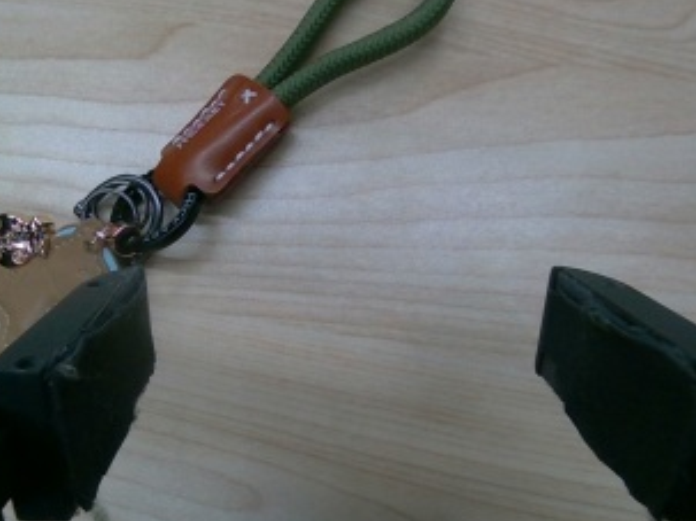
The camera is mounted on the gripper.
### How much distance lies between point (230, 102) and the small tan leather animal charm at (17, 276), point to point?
77 mm.

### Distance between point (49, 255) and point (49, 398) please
85 mm.

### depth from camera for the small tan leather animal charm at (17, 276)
132 mm.

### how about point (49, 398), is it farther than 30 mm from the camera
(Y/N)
Y.

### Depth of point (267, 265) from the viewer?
139 mm.

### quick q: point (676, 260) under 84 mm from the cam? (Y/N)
N.

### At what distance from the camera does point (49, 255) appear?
131 mm.

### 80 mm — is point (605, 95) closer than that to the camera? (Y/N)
N.

